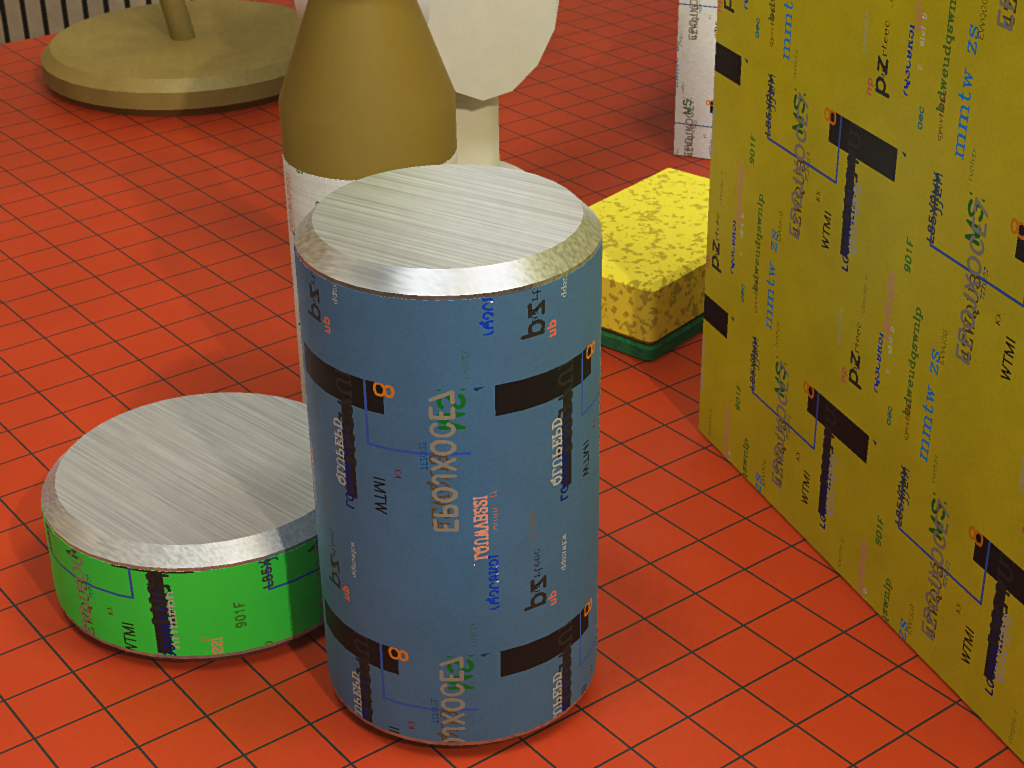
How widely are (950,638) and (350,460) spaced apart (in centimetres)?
15.3

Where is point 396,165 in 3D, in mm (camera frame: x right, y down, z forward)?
(-31, -59, 456)

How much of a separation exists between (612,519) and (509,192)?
0.137 metres

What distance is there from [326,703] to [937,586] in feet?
0.492

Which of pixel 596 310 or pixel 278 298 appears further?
pixel 278 298

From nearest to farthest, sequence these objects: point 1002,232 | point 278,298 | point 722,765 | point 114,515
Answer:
point 1002,232 < point 722,765 < point 114,515 < point 278,298

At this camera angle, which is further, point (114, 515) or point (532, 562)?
point (114, 515)

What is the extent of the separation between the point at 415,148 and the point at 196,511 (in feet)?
0.375

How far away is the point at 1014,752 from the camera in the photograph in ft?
1.276

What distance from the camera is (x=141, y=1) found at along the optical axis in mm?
3197

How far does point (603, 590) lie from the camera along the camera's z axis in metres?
0.449

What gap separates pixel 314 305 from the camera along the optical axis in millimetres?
352

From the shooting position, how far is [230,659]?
425 millimetres

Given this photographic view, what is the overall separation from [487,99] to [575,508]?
241mm

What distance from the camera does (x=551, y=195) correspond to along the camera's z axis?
370 millimetres

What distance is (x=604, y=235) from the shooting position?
586 mm

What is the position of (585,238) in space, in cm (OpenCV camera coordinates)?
(1.5, -3.0, 35.4)

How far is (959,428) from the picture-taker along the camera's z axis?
38.6 centimetres

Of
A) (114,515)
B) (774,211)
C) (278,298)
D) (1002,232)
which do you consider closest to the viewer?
(1002,232)

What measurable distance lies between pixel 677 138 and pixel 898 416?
339 mm

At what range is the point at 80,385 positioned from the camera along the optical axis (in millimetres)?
554

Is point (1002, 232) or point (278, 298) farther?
point (278, 298)

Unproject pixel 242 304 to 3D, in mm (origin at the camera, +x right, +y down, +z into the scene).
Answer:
(-97, -28, 607)
